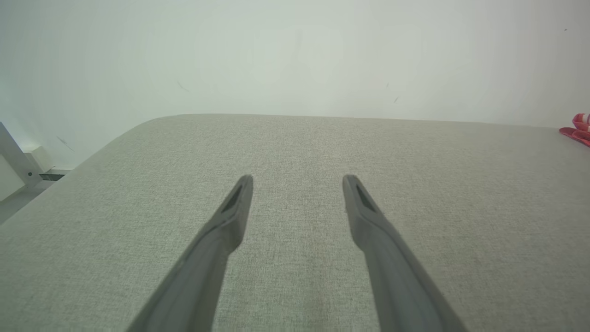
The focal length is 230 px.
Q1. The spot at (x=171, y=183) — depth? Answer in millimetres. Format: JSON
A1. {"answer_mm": 267}

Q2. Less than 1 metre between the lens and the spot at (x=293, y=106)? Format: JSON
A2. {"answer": true}

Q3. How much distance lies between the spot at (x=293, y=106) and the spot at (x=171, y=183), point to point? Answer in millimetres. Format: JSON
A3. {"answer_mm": 447}

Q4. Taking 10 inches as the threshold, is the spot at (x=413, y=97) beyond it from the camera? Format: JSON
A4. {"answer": true}

